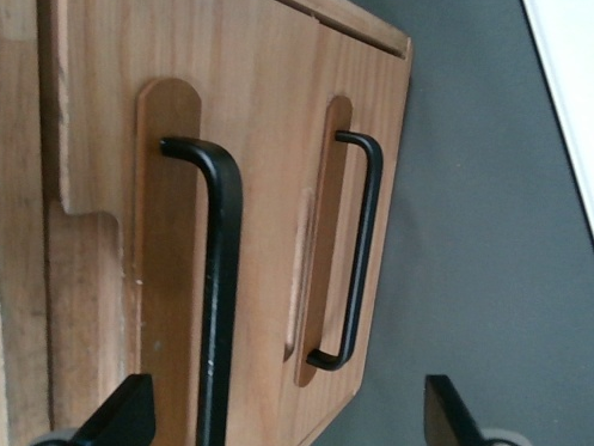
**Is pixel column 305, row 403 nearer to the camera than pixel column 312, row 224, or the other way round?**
pixel column 312, row 224

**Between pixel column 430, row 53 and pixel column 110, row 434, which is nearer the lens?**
pixel column 110, row 434

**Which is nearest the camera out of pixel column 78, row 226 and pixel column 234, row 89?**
pixel column 78, row 226

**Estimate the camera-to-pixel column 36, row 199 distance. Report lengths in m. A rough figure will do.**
0.14

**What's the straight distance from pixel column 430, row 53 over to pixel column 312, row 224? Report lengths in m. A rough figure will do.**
0.20

